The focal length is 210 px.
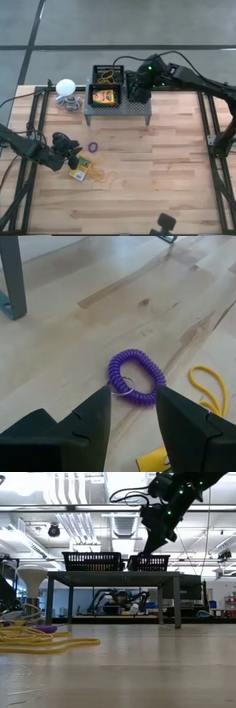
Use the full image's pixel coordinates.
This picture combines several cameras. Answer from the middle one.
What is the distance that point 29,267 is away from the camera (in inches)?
9.89

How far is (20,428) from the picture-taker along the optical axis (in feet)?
0.406

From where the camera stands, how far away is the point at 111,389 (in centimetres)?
17.6

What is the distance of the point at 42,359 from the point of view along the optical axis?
0.180 meters

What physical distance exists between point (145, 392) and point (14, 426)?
10.3 centimetres

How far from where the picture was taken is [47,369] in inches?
6.92

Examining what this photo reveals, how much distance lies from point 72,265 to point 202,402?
221 millimetres

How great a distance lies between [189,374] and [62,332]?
0.421ft

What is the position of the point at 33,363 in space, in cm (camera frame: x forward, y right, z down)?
(17.6, -7.0, 0.8)

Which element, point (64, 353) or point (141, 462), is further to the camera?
point (64, 353)

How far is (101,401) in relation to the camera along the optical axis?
8.4cm

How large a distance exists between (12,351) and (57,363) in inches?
1.56

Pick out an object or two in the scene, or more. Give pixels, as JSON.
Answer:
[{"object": "purple coiled ring", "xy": [135, 375]}]

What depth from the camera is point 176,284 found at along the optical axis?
11.71 inches

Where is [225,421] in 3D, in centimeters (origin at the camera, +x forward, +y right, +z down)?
(6.9, 3.5, 2.2)

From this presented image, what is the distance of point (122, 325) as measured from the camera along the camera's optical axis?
0.226 metres

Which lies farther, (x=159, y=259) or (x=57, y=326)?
(x=159, y=259)

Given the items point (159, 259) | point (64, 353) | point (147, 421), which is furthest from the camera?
point (159, 259)
